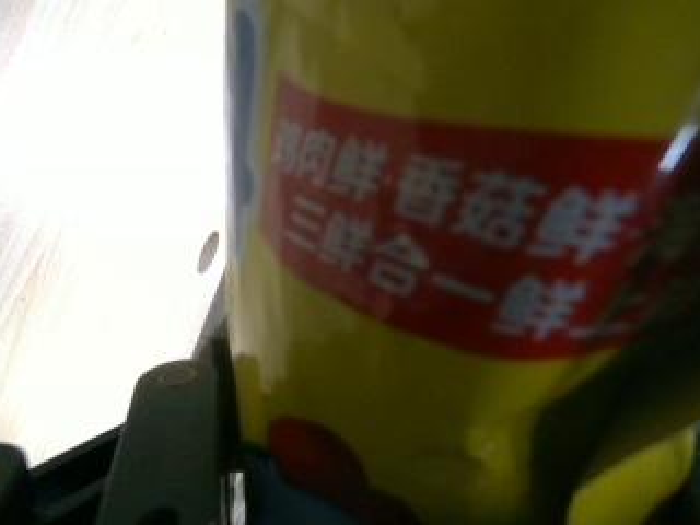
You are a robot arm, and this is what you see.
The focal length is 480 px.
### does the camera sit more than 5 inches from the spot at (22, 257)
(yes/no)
yes

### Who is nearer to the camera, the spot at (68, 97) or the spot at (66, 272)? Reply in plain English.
That would be the spot at (68, 97).

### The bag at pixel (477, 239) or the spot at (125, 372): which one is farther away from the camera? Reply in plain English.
the spot at (125, 372)

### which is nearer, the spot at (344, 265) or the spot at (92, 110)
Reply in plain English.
The spot at (344, 265) is the nearer one.

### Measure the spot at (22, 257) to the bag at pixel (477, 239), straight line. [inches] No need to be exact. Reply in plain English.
Best guess: 10 inches.

